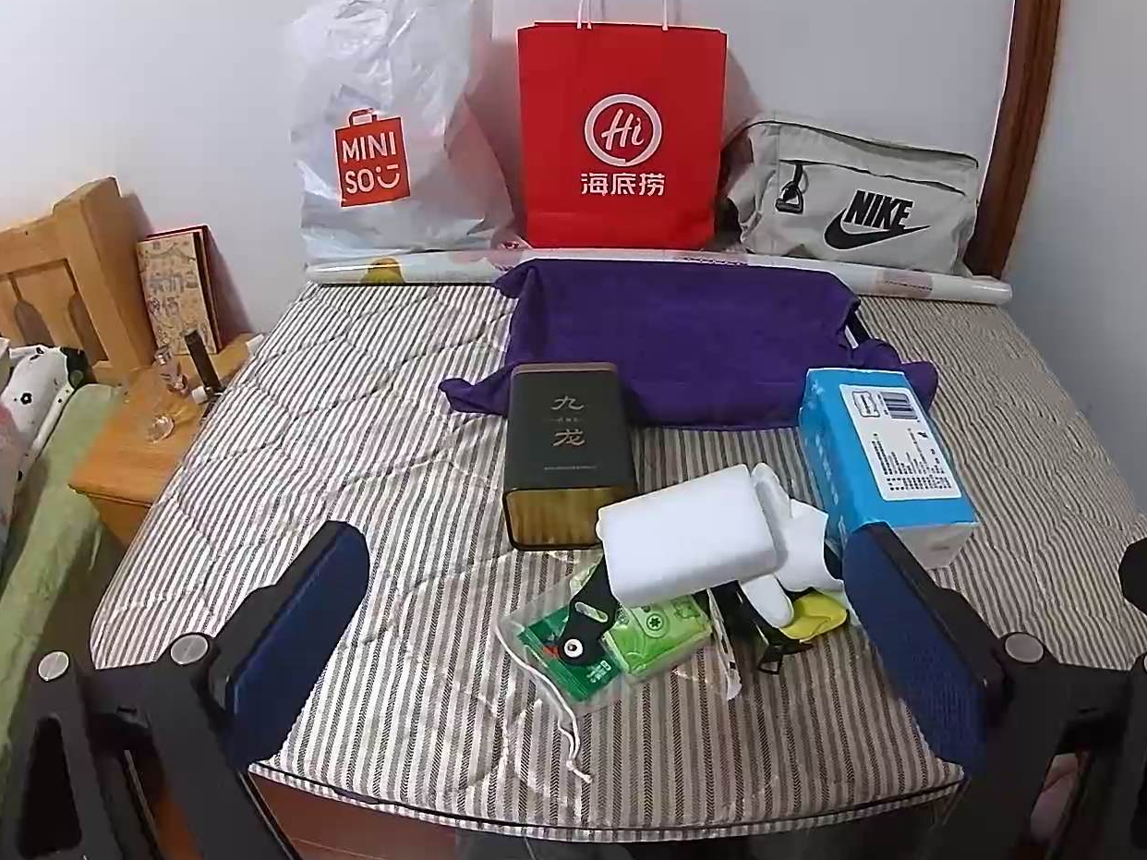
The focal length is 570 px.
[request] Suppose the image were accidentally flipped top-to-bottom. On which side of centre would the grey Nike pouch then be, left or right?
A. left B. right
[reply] B.
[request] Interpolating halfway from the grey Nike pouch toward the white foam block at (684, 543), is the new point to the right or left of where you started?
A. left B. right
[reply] A.
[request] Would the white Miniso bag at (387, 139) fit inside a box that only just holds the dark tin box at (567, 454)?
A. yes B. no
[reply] B.
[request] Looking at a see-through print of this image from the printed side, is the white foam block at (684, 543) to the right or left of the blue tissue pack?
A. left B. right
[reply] A.
